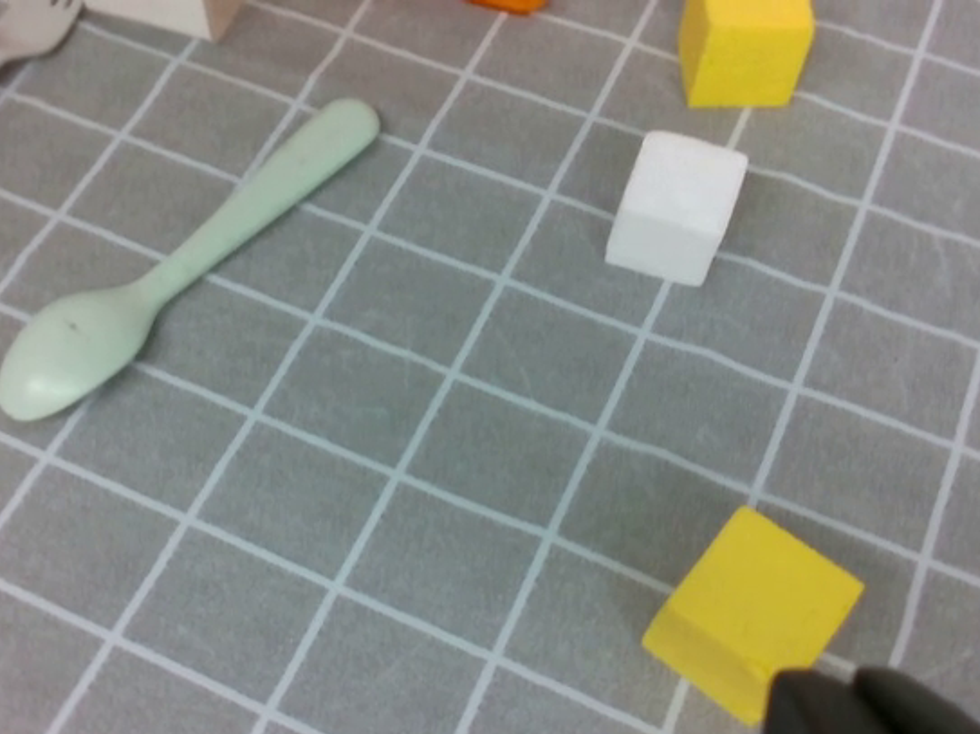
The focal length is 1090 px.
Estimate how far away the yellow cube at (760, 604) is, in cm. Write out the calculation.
Actual size: about 4.7 cm
Endpoints: (697, 687), (807, 544)
Size in the image = sqrt((807 - 697)^2 + (687 - 544)^2) = 180 px
Distance = focal length * actual size / size in the image = 1090 * 4.7 / 180 = 28.5 cm
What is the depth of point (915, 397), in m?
0.33
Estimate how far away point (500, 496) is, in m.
0.32
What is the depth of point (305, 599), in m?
0.30
